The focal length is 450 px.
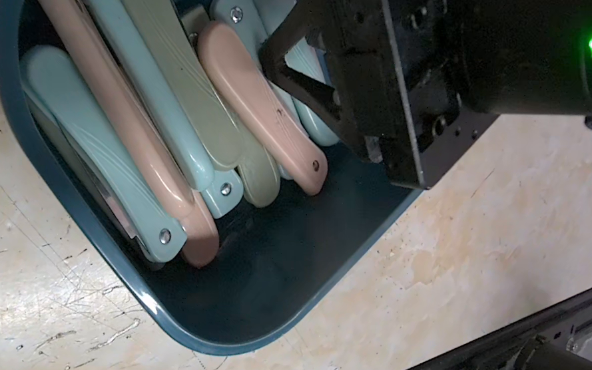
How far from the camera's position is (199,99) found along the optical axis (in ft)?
0.614

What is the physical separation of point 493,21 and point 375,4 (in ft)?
0.111

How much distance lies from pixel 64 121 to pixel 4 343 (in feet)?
0.324

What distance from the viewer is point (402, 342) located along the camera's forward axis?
368 millimetres

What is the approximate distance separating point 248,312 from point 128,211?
6.3 cm

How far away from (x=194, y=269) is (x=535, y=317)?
44.3 cm

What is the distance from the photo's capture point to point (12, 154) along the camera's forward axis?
165 millimetres

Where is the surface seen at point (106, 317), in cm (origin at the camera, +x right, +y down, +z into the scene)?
(-9.2, 6.0, 20.2)

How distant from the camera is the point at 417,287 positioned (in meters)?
0.368

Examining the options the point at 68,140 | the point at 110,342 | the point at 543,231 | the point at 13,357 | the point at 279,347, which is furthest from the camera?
the point at 543,231

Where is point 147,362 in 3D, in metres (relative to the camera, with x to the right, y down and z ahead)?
(-0.078, 0.088, 0.220)

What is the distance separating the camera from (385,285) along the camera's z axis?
0.340 m

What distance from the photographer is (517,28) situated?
0.448ft

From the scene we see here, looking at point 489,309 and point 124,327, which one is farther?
point 489,309

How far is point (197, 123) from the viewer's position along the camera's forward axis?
187 millimetres

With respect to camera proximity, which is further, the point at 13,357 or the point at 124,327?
the point at 124,327

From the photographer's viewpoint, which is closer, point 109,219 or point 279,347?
point 109,219

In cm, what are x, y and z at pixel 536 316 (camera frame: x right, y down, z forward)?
(25.0, 13.4, 51.6)

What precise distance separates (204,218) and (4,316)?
95mm

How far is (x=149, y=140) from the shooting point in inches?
6.62

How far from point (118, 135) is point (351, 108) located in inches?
3.37

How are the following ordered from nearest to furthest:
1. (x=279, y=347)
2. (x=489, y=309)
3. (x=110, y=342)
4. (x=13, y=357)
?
(x=13, y=357) → (x=110, y=342) → (x=279, y=347) → (x=489, y=309)

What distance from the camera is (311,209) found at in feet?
0.732
